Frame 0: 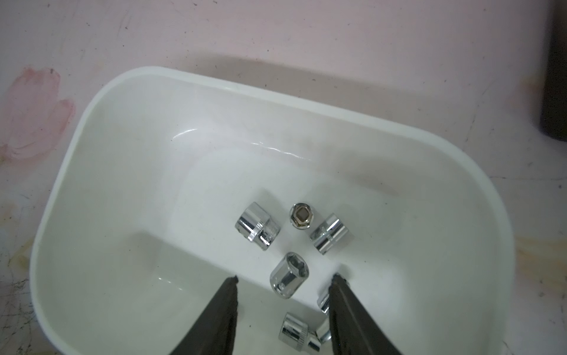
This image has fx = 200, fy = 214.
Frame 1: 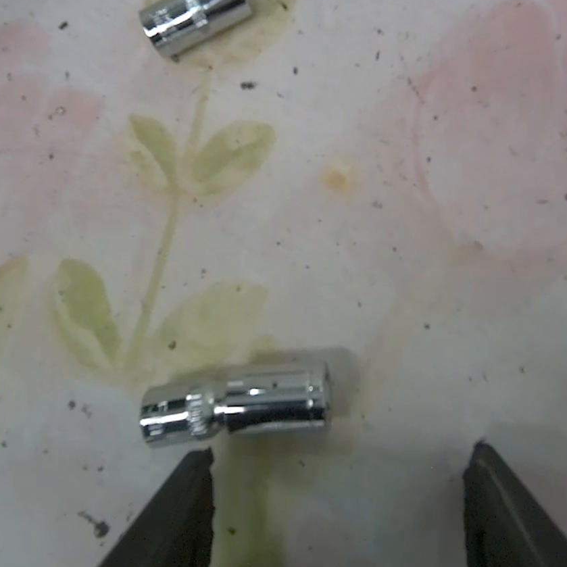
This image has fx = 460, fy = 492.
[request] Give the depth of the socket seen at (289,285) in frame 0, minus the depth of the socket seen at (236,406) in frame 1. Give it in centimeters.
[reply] 5.0 centimeters.
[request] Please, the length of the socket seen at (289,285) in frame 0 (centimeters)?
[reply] 3.2 centimeters.
